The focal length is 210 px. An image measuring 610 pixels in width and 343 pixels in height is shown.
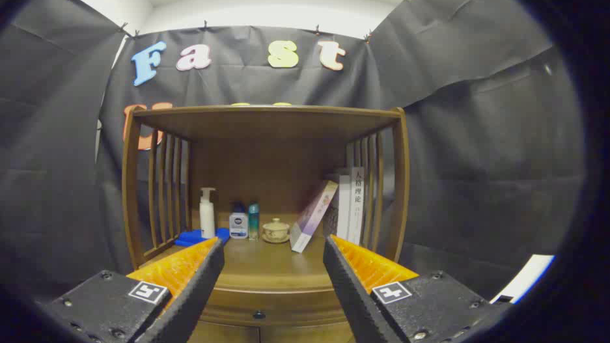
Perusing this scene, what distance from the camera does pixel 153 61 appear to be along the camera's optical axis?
922 mm

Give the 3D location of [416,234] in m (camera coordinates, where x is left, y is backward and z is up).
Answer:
(-0.584, -0.917, -0.377)

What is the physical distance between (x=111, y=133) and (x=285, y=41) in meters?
1.333

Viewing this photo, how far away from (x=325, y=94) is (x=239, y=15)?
3.103 feet

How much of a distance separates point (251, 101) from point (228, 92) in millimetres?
157

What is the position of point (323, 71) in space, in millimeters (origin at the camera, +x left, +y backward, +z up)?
(-133, -1172, 707)

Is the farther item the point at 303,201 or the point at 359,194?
the point at 303,201

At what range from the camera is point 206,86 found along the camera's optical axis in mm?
1042

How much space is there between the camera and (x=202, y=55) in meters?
1.015

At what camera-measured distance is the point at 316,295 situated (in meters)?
0.342

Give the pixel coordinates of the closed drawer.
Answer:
(259, 314)

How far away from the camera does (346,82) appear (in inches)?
47.92

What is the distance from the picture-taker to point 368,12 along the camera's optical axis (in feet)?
3.869

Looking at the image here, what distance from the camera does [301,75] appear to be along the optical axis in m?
1.177

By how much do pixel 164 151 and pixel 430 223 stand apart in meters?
1.107

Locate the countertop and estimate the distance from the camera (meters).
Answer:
(271, 267), 0.460 meters

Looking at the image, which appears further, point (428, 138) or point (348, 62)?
point (348, 62)

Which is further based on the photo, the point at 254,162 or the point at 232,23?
the point at 232,23

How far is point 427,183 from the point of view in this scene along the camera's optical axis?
2.895ft
